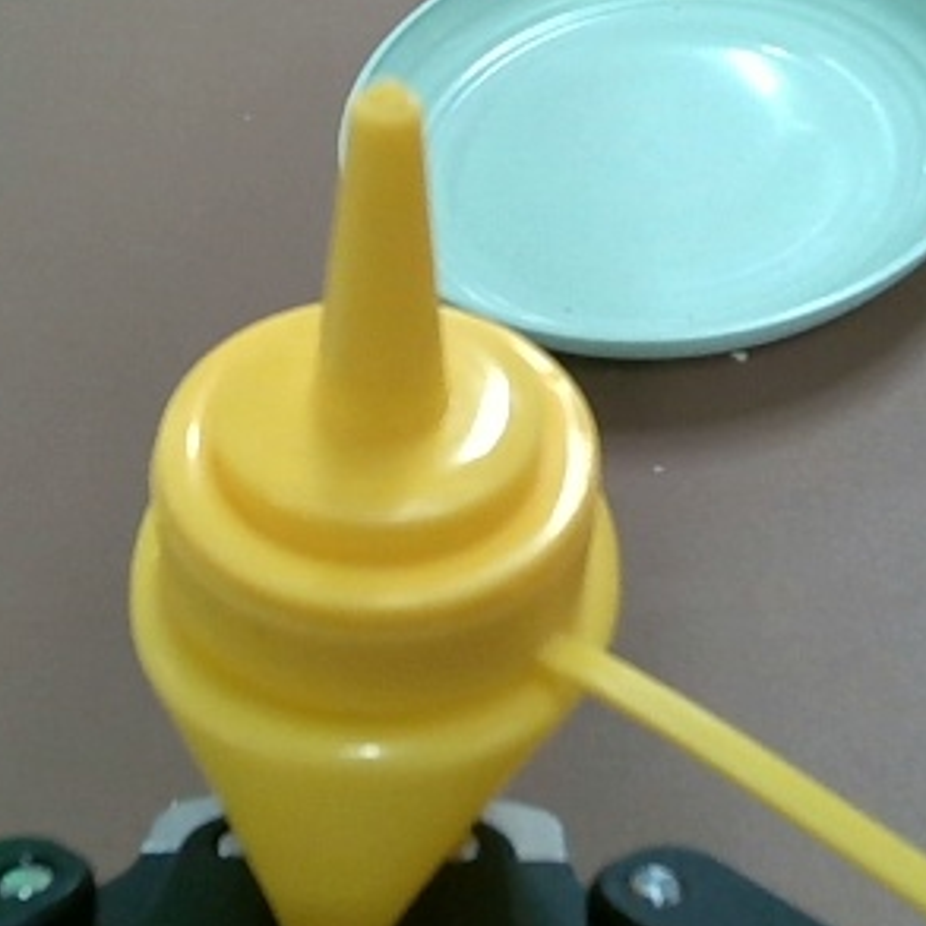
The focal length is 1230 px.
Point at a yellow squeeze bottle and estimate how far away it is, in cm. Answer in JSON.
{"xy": [377, 529], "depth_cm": 9.3}
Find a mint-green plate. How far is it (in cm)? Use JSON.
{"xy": [706, 124], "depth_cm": 38.4}
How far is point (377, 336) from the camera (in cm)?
9.5
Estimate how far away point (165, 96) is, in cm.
46.1
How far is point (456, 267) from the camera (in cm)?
36.0
